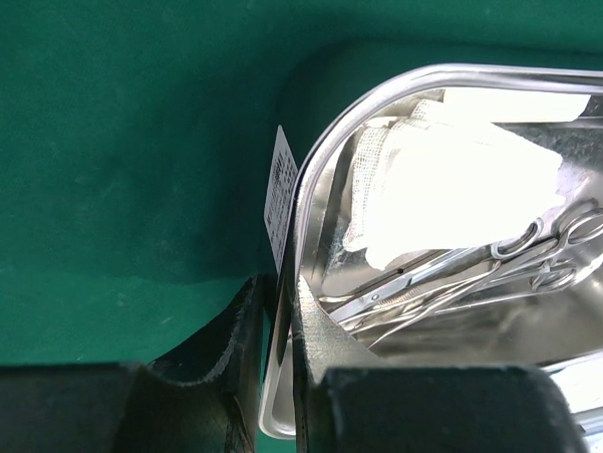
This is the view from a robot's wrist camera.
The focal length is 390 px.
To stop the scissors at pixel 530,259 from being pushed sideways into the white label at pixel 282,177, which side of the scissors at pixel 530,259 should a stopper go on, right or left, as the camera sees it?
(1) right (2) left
2
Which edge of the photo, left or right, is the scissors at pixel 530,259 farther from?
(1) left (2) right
1
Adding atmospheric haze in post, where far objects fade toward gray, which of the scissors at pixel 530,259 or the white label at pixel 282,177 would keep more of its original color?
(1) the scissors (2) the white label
2
